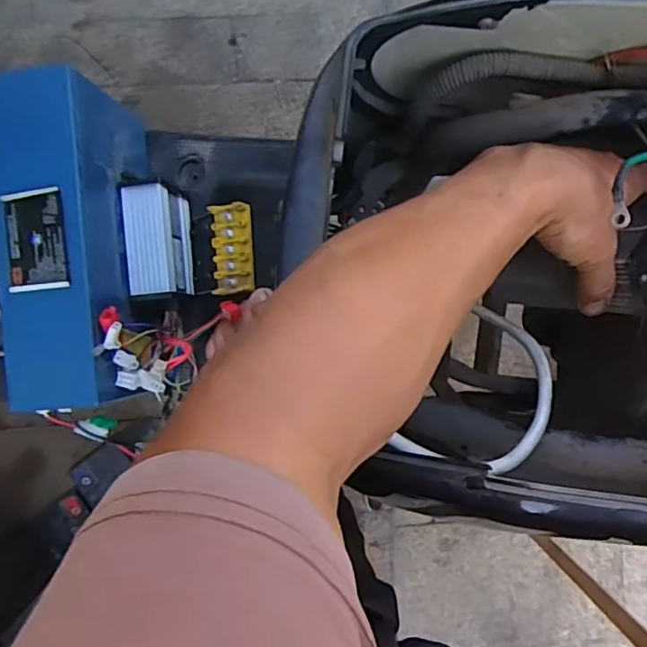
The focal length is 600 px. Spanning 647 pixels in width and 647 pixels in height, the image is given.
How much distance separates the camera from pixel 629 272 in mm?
366

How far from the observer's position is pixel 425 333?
248 mm

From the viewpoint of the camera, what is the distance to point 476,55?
42.1 centimetres

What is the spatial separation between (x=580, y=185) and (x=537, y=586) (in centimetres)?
80.5

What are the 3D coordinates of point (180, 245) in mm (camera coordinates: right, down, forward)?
(-136, -74, 581)

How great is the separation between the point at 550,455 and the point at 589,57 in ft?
0.874

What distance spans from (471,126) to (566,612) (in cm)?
82.4

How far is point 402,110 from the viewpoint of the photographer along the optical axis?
0.476m

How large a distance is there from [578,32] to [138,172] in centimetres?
39.4

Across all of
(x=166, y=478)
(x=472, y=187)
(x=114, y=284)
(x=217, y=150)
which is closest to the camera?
(x=166, y=478)

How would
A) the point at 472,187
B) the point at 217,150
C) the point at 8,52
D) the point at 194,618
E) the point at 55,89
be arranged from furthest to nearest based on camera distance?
the point at 8,52
the point at 217,150
the point at 55,89
the point at 472,187
the point at 194,618

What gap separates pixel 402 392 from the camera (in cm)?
24.3

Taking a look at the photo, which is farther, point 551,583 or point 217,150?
point 551,583

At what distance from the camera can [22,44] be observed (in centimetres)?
92.2

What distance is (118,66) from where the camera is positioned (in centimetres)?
92.7

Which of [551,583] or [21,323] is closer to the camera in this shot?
[21,323]

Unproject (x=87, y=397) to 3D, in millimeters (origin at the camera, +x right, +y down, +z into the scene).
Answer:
(-189, 60, 489)

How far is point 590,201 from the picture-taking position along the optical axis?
324mm

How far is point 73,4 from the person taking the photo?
0.932m

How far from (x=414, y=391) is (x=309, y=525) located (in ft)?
0.293

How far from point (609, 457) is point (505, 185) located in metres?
0.190

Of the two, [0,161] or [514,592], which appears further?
[514,592]

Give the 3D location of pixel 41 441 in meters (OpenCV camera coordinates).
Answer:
(-0.446, 0.188, 0.963)
